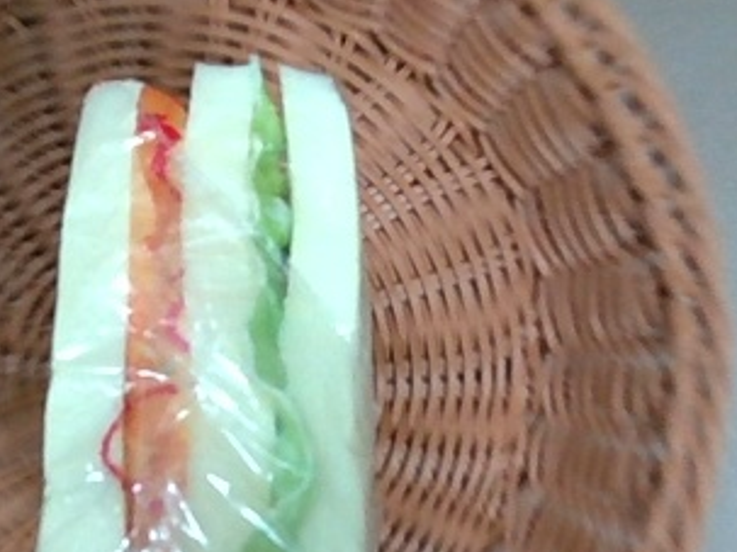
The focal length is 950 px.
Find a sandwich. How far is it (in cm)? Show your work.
Location: (198, 482)
Edge pixels: (44, 482), (365, 500)
Span in the image = sqrt((365 - 44)^2 + (500 - 482)^2) = 322 px
Actual span ≈ 4.2 cm
Distance = focal length * actual span / span in the image = 950 * 4.2 / 322 = 12.4 cm
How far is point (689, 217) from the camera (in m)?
0.217
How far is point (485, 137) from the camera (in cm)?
25.2
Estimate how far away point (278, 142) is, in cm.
15.2
